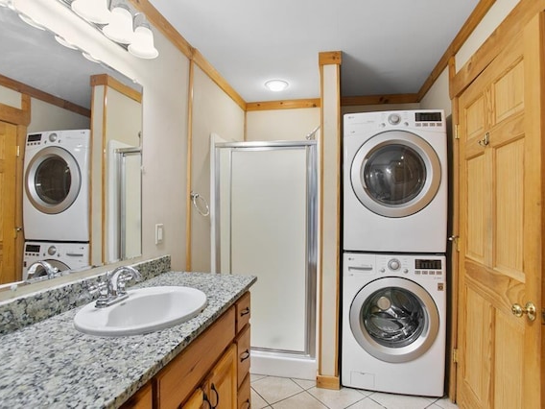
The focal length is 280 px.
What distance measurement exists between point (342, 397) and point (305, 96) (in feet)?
8.57

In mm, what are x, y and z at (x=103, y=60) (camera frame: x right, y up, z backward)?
(-758, 644, -1283)

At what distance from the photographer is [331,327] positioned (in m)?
1.99

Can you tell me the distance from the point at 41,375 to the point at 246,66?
86.5 inches

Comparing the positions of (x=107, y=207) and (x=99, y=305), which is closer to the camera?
(x=99, y=305)

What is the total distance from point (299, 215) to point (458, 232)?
106 cm

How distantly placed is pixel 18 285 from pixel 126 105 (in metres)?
0.88

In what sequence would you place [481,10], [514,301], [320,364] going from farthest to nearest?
1. [320,364]
2. [481,10]
3. [514,301]

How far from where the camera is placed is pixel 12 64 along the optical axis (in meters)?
0.94

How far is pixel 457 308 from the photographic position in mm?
1789

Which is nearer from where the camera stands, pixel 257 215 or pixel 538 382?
pixel 538 382

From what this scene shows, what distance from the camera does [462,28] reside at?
5.53ft

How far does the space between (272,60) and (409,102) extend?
59.3 inches

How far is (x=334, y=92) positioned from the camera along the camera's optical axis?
78.8 inches

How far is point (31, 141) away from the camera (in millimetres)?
979

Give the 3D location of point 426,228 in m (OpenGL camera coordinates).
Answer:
(1.01, -0.16, -1.82)

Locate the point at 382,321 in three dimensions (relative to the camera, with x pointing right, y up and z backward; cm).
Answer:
(78, -82, -197)

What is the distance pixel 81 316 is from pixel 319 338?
156 cm

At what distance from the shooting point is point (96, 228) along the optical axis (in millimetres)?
1230

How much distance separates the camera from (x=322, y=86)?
79.4 inches

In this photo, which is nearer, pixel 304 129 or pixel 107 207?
pixel 107 207

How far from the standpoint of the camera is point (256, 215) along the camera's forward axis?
89.5 inches

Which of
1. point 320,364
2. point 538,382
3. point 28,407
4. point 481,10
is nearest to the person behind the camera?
point 28,407
